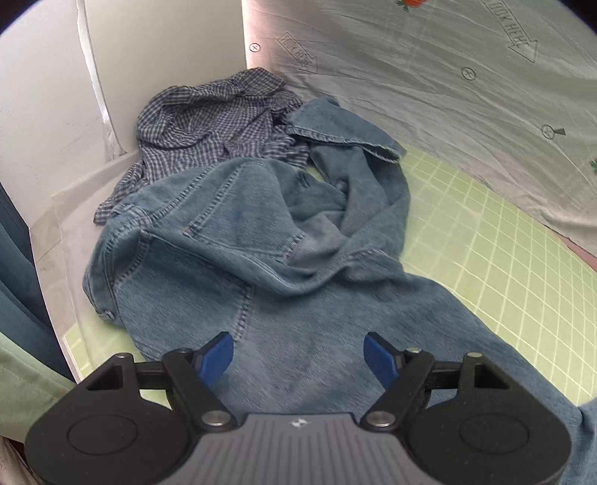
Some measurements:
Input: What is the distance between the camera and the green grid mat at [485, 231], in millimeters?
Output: I'd say 373 millimeters.
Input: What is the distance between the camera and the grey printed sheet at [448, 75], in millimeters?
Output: I'd say 384 millimeters.
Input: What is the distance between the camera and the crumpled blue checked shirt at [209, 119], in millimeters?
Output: I'd say 532 millimeters.
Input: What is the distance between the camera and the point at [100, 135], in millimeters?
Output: I'd say 430 millimeters.
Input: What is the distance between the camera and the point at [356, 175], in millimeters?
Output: I'd say 348 millimeters.
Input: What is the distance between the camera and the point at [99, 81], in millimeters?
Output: I'd say 336 millimeters.
